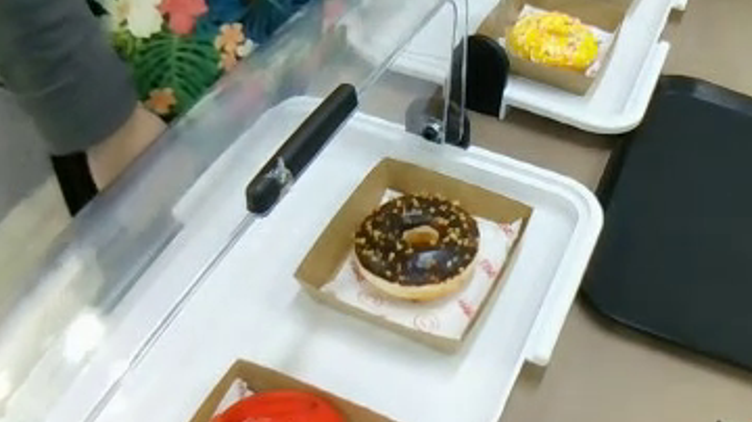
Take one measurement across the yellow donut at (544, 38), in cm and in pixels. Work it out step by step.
Physical span ~ 8.6 cm
Edge pixels: (513, 29), (596, 49)
Span in pixels = sqrt((596 - 513)**2 + (49 - 29)**2) = 85 px
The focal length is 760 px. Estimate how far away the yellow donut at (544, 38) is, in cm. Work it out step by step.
Depth = focal length * physical span / span in pixels = 760 * 8.6 / 85 = 76.9 cm
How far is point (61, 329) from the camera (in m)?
0.317
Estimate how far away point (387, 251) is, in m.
0.548
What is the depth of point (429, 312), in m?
0.536
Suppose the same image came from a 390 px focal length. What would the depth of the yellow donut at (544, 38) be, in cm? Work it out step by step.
Depth = focal length * physical span / span in pixels = 390 * 8.6 / 85 = 39.5 cm
